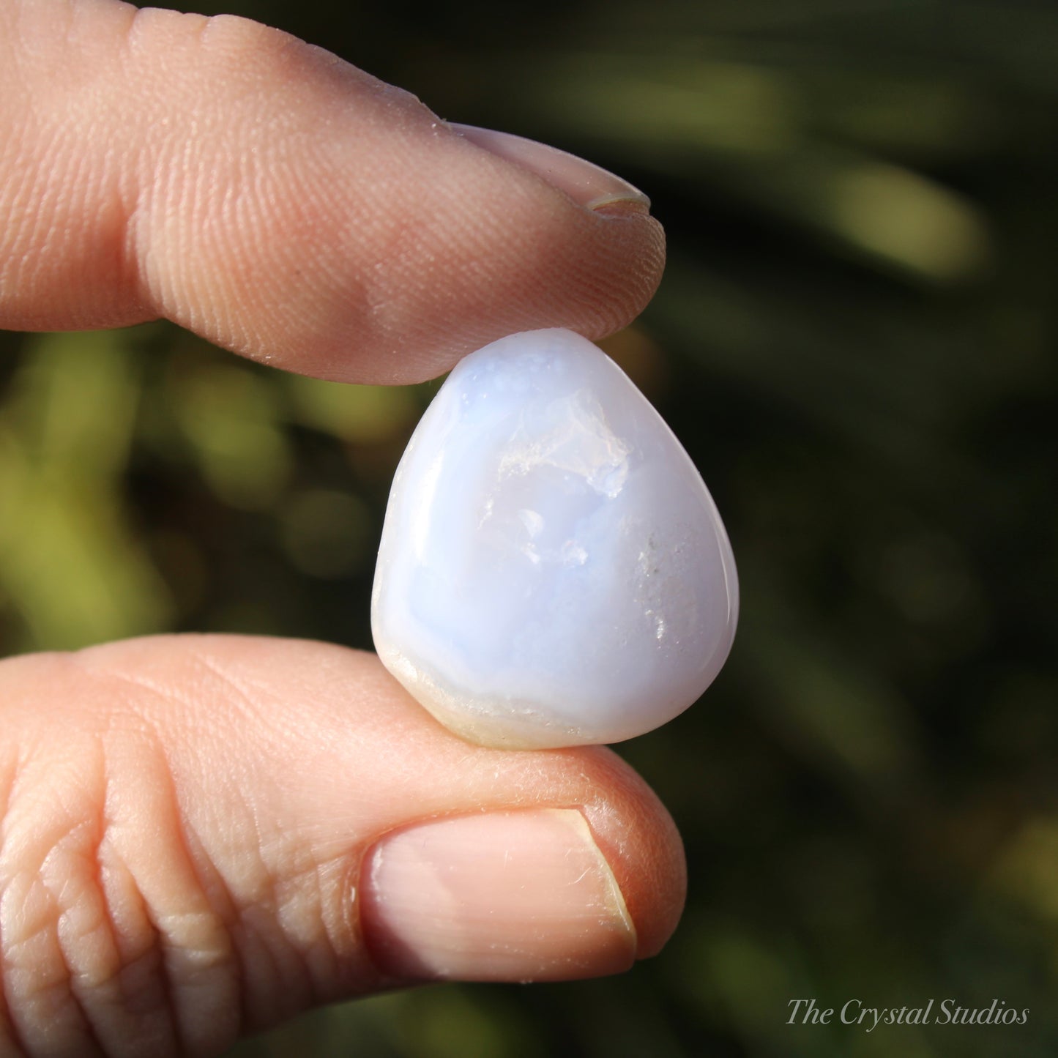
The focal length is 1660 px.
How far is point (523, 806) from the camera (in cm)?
9.6
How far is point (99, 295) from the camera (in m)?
0.100
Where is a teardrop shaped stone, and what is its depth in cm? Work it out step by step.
Location: (549, 554)
Opposite edges: (514, 335), (581, 742)
Span in the image = sqrt((581 - 514)^2 + (742 - 335)^2) = 412 px
Actual span ≈ 2.3 cm
Distance from the camera = focal length * actual span / span in the image = 1660 * 2.3 / 412 = 9.3 cm
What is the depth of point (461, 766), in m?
0.097
